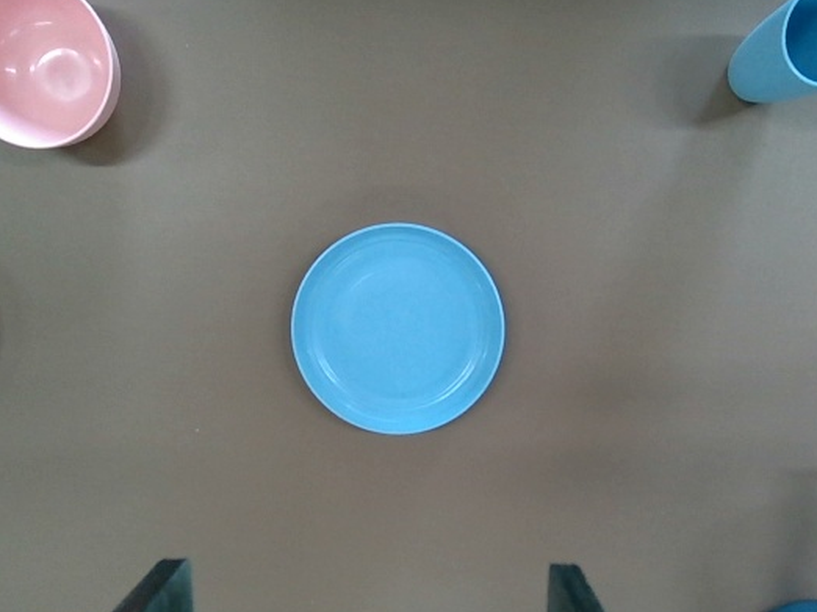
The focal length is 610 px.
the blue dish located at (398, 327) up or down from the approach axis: up
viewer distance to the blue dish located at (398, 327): 585 millimeters
